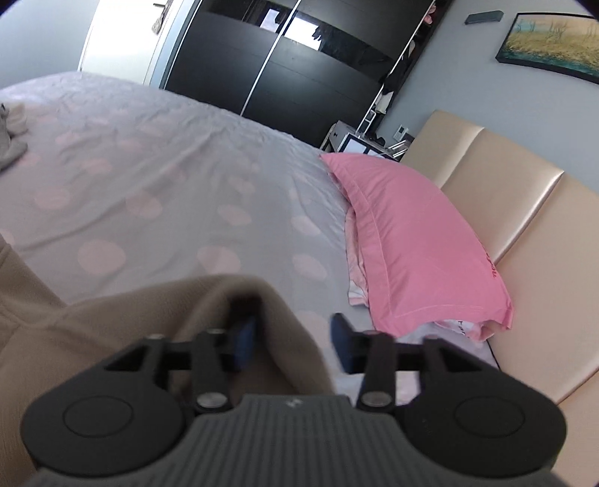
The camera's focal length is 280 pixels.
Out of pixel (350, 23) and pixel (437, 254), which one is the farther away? That would be pixel (350, 23).
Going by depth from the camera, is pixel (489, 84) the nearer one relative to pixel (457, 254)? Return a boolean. false
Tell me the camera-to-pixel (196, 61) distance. The camera is 172.8cm from pixel (196, 61).
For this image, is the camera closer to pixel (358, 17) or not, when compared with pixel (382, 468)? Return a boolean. false
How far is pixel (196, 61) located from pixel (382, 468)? Around 242.5cm, point to point.
